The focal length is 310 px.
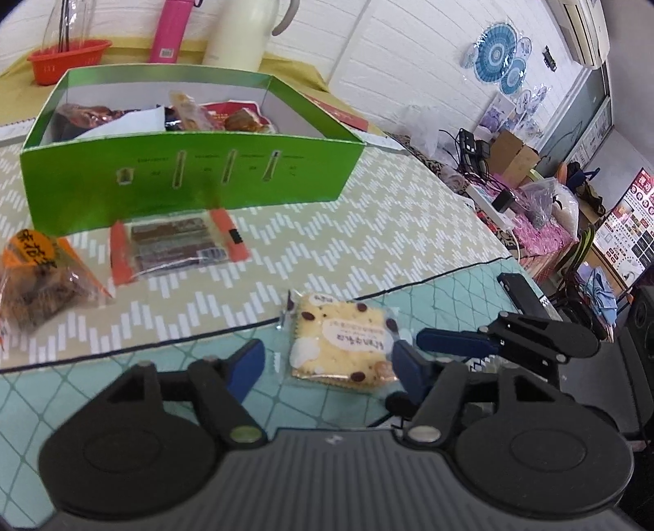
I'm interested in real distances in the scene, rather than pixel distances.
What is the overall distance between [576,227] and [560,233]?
1.111 feet

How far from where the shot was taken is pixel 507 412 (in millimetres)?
62

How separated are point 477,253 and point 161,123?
38.6 cm

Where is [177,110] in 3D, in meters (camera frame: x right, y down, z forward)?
(-0.152, -0.154, 0.232)

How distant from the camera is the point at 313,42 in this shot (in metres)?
0.631

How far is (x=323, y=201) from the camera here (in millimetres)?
295

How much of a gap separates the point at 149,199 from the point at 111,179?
0.112 ft

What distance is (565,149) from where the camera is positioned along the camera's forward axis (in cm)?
200.7

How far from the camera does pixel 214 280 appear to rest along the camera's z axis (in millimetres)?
181

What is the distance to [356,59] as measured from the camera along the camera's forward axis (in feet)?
2.381

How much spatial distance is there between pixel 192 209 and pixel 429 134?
35.29 inches

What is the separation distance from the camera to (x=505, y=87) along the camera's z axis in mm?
1097

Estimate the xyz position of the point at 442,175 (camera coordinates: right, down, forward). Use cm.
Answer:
(32.0, -29.1, 85.3)

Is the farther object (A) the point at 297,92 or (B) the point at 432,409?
(A) the point at 297,92

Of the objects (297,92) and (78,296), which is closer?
(78,296)

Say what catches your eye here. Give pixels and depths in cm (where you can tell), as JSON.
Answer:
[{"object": "wrapped yellow cracker", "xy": [341, 341], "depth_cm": 17.6}, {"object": "orange-labelled snack bag", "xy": [37, 278]}, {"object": "orange-ended wafer pack", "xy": [178, 245], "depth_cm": 17.6}, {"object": "green box", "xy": [184, 180], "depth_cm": 18.2}]

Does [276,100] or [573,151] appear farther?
[573,151]

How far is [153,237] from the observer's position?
0.171 meters
